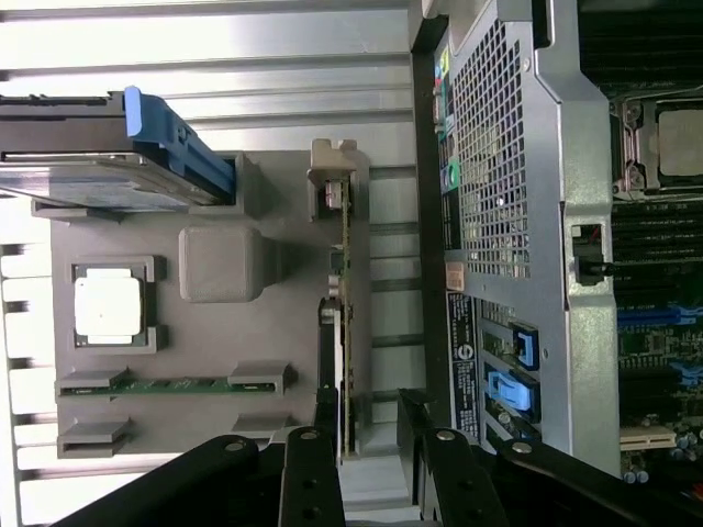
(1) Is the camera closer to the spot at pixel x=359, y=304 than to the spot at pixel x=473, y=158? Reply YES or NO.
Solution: NO
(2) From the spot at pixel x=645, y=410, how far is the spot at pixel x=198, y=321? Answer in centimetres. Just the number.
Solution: 31.6
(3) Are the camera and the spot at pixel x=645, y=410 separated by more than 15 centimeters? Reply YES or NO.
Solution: YES
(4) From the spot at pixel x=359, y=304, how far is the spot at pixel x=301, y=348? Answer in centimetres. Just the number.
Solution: 5.1
